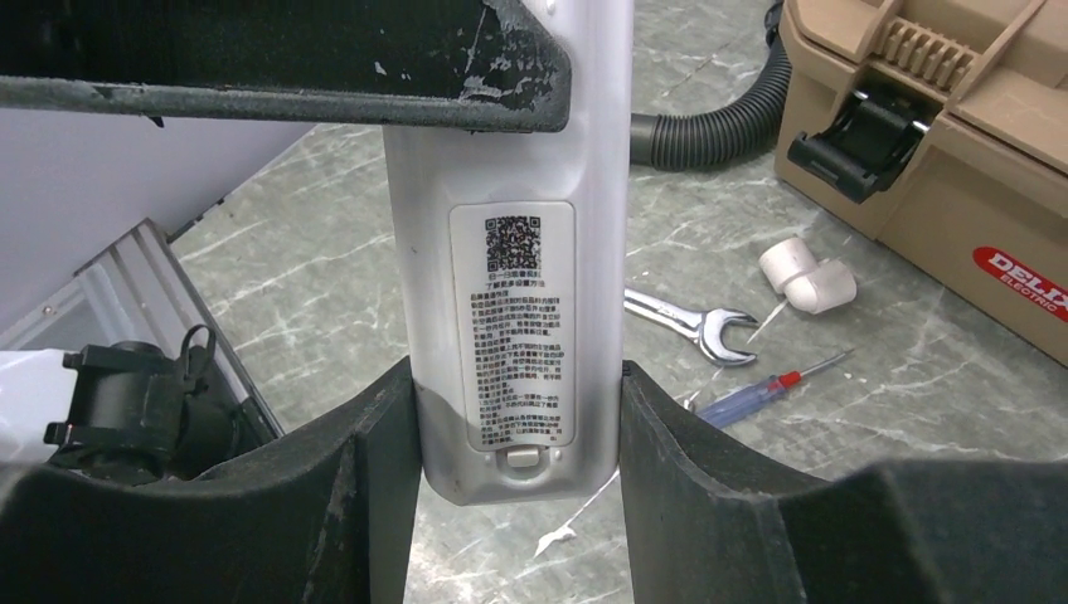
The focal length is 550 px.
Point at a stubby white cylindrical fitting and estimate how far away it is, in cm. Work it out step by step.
Position in the image: (787, 261)
Opposite edges: (767, 276), (807, 249)
Apparent size = √((807 − 767)² + (276 − 249)²) = 48 px
True size ≈ 3.6 cm
Distance from the camera = focal length × true size ÷ apparent size = 550 × 3.6 ÷ 48 = 41.2 cm
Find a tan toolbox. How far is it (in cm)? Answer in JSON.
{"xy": [925, 132], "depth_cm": 31.0}
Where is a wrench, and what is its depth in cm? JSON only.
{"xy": [699, 326], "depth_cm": 43.7}
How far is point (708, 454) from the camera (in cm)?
8.1
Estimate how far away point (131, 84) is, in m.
0.075
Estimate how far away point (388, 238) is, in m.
0.541
